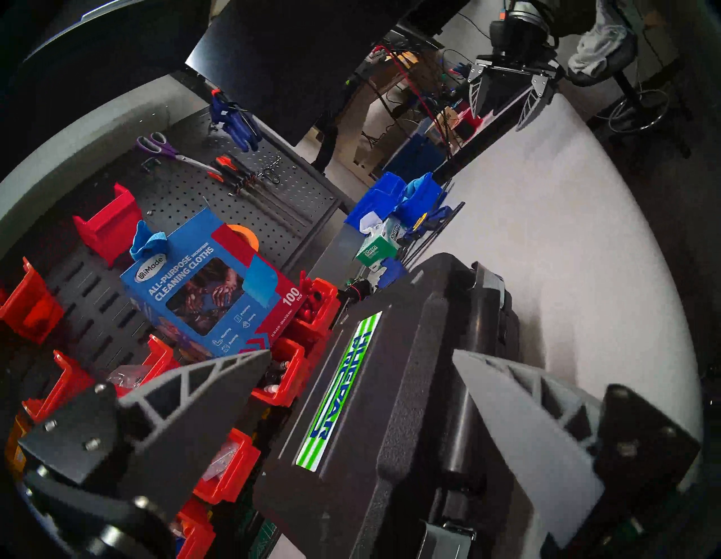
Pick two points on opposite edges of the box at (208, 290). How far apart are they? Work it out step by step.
Physical span ~ 21.6 cm
Edge pixels: (165, 252), (270, 345)
Apparent span = sqrt((270 - 165)**2 + (345 - 252)**2) = 140 px
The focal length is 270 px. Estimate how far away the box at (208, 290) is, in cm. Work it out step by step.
Depth = focal length * physical span / apparent span = 270 * 21.6 / 140 = 41.7 cm
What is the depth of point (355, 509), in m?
0.132
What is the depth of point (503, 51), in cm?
35.2
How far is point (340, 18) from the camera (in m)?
0.531
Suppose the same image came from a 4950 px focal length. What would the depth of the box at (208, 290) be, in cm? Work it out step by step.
Depth = focal length * physical span / apparent span = 4950 * 21.6 / 140 = 763.7 cm
